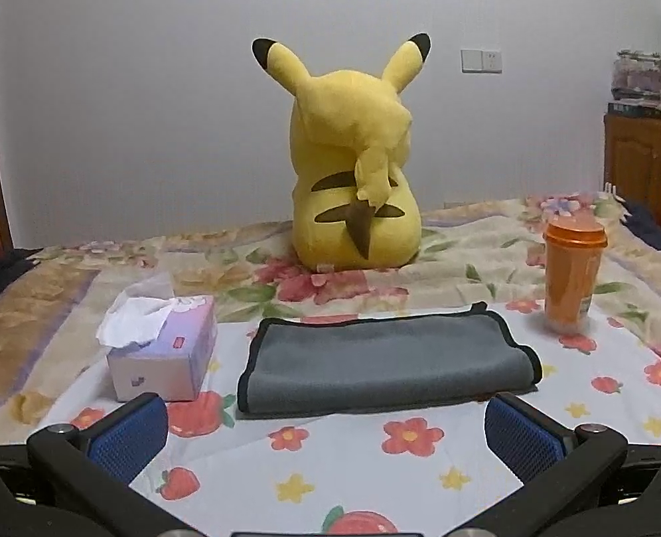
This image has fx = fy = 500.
Q: Pixel 236,96 is how far from pixel 42,214? I need it in m. Answer in JSON.
A: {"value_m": 0.94}
Q: What's the distance from my viewpoint to pixel 354,22? I need it in m. Answer in JSON.
A: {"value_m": 1.68}
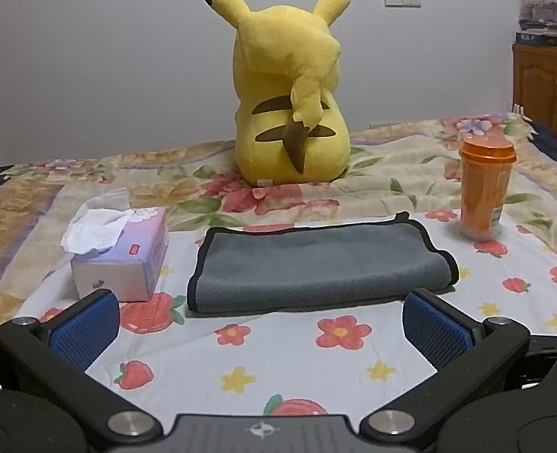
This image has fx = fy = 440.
Q: Pixel 267,83 is how far from pixel 151,118? I need it in m. Answer in JSON.
A: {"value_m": 1.11}
Q: What's the distance from my viewpoint to pixel 140,190? I need it in m. Answer in JSON.
A: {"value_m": 0.91}
